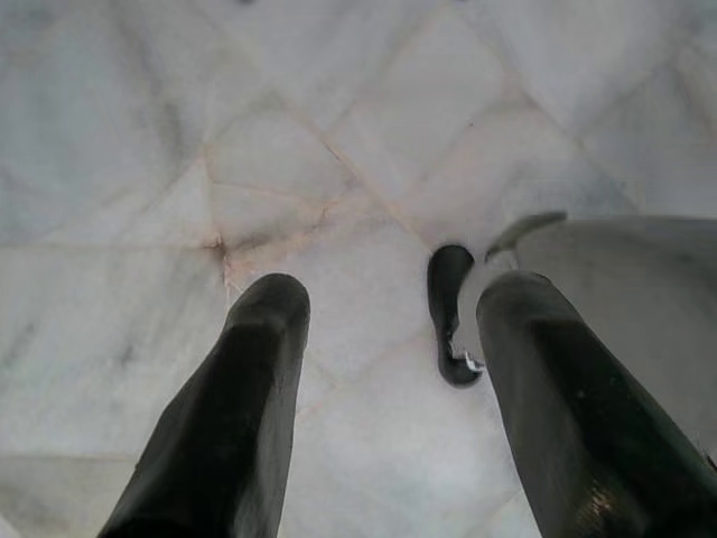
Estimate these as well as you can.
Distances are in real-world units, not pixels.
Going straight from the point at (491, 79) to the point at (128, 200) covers 21 inches.
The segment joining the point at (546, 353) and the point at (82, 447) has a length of 31 inches.
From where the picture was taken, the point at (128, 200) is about 26 inches away.
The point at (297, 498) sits 26 inches from the camera.
